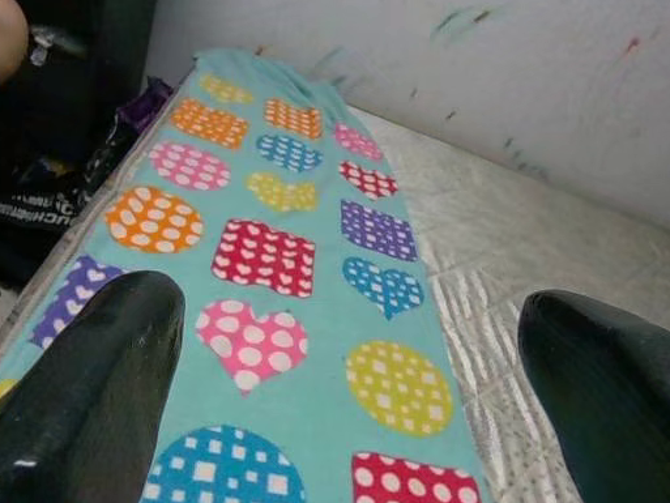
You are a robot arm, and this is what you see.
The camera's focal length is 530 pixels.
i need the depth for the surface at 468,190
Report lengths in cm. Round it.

roughly 124 cm

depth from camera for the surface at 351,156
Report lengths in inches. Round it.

roughly 44 in

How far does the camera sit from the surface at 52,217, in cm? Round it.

roughly 100 cm

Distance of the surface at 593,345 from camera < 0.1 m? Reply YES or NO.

YES

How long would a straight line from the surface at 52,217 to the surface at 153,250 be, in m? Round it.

roughly 0.48 m

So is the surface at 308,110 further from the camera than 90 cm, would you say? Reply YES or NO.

YES

